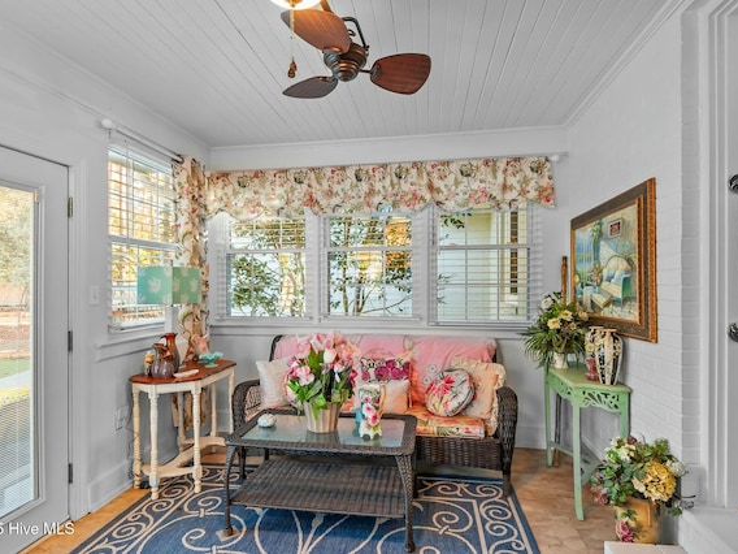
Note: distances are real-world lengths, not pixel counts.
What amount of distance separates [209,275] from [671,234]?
3.62 meters

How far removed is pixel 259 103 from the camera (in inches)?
120

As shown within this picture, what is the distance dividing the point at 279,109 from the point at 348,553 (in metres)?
2.89

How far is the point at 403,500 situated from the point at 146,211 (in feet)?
8.82

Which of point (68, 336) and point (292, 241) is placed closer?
point (68, 336)

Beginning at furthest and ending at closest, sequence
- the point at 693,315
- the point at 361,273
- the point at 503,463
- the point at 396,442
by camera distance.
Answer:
the point at 361,273 > the point at 503,463 > the point at 396,442 > the point at 693,315

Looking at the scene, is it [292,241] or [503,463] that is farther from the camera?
[292,241]

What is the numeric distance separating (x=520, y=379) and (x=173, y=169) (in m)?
3.38

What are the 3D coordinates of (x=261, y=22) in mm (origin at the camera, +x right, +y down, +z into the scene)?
(-530, -1257, 2109)

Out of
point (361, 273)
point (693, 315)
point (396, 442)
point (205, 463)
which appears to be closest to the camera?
point (693, 315)

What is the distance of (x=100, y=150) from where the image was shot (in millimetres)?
2748

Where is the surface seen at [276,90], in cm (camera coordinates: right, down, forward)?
(-62, -125, 286)

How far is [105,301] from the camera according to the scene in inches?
110

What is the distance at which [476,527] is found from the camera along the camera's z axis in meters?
2.39

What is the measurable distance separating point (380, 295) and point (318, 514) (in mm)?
1908

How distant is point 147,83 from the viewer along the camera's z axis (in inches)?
108

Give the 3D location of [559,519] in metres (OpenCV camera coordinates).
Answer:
(1.11, 1.41, 2.47)

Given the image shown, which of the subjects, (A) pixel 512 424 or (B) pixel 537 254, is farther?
(B) pixel 537 254

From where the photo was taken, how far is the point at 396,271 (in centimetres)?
390

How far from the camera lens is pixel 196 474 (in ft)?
9.33

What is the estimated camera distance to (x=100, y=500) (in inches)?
106

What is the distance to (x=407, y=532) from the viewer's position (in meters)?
2.18

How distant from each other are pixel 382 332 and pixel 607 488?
215 cm
